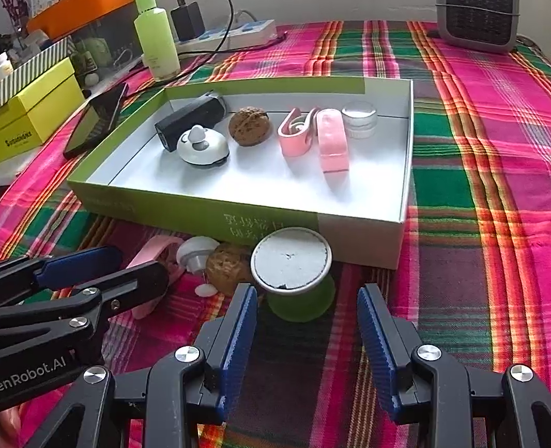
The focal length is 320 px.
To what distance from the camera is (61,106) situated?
43.8 cm

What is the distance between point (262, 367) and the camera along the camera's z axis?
0.133m

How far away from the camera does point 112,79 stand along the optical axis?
54.6 cm

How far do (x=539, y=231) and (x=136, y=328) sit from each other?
236 mm

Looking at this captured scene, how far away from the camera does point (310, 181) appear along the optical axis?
20.3 cm

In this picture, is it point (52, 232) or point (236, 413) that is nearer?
point (236, 413)

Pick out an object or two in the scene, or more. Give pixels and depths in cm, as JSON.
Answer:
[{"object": "white lid", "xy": [293, 275], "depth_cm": 12.5}, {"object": "small grey heater", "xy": [478, 2], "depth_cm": 27.1}]

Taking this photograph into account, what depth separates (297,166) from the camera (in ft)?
0.707

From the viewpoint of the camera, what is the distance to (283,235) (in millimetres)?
140

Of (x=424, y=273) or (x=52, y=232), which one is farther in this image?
(x=52, y=232)

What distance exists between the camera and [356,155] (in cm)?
21.0

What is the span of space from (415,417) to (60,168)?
40.3 centimetres

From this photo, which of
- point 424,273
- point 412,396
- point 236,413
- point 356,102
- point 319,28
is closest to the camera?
point 412,396

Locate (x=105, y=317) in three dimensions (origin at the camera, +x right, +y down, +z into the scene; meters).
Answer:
(-0.073, 0.040, 0.118)

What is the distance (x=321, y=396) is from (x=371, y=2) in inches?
25.92

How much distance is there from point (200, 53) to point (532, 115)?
0.456m

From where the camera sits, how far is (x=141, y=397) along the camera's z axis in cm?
6.9

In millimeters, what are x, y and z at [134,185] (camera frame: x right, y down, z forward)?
(-117, -31, 244)
